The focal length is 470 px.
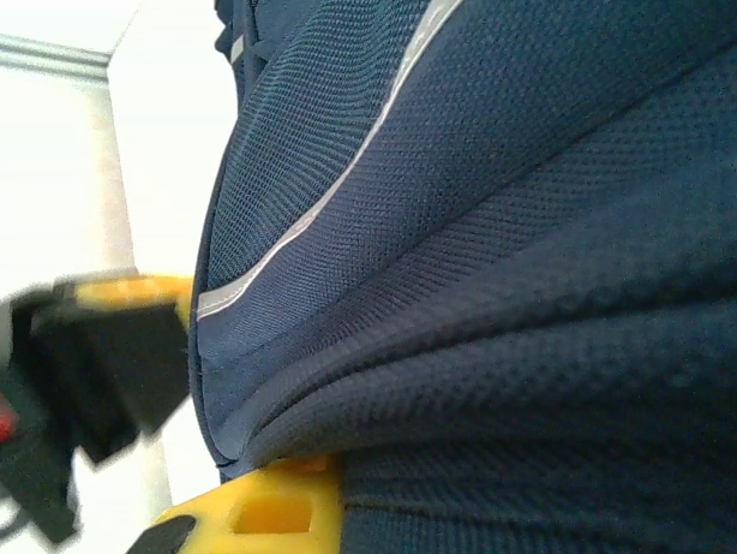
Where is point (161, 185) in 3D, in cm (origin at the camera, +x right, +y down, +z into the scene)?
(-24.4, -10.8, 54.9)

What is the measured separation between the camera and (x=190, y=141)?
47.4 centimetres

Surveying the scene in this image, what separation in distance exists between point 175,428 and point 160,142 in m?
0.365

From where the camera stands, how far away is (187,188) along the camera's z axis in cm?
49.4

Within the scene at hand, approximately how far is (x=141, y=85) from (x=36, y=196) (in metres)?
0.229

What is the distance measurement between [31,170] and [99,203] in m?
0.090

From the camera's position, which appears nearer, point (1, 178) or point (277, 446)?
point (277, 446)

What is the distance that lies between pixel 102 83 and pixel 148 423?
0.714 m

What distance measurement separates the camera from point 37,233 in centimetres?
63.3

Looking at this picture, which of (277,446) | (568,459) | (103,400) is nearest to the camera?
(568,459)

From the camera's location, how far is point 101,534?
0.618 metres

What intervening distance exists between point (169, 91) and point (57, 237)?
30.4 centimetres

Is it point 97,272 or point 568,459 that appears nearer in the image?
point 568,459

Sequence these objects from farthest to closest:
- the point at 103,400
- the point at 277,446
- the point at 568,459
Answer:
the point at 103,400 > the point at 277,446 > the point at 568,459

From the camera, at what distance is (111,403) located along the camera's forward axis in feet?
0.485

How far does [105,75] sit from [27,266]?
0.978 ft

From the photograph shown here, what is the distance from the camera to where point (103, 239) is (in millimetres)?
685

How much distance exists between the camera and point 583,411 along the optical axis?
0.045 meters

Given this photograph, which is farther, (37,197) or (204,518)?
(37,197)

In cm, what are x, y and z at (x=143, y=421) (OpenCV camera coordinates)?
(-7.3, 4.7, 15.2)

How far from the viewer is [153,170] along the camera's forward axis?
0.563m

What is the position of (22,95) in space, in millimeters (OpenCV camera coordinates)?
(-470, -246, 628)

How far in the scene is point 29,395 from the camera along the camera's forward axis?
0.439 ft
